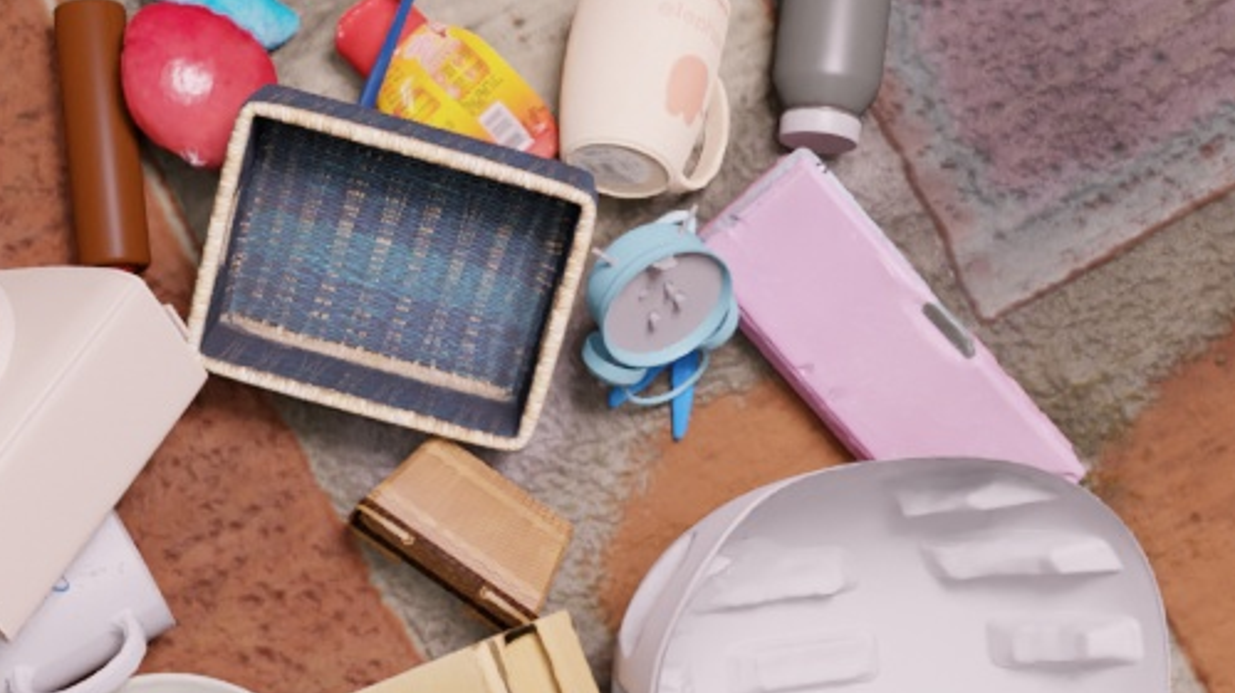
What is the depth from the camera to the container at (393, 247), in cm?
117.5
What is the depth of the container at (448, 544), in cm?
119.7
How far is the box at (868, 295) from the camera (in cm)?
120.4
